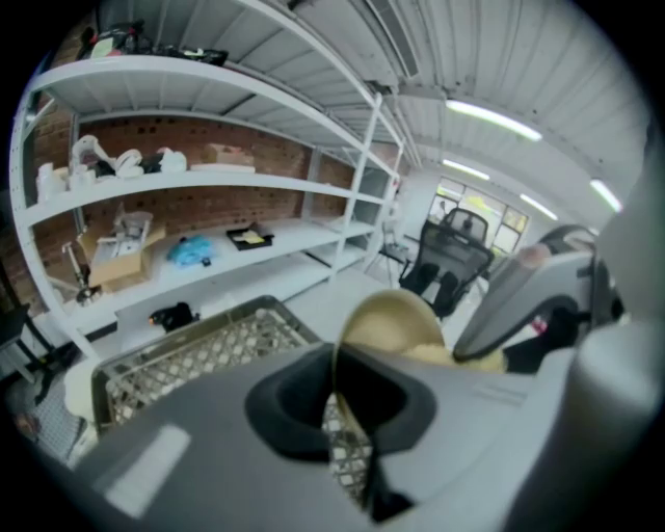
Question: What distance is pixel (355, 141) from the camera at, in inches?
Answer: 39.5 in

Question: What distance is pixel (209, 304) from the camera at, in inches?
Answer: 34.1 in

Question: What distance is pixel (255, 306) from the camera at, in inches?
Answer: 18.0 in

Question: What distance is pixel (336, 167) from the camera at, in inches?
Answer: 72.6 in

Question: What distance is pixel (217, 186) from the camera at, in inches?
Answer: 36.8 in

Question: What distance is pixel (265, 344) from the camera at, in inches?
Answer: 14.4 in

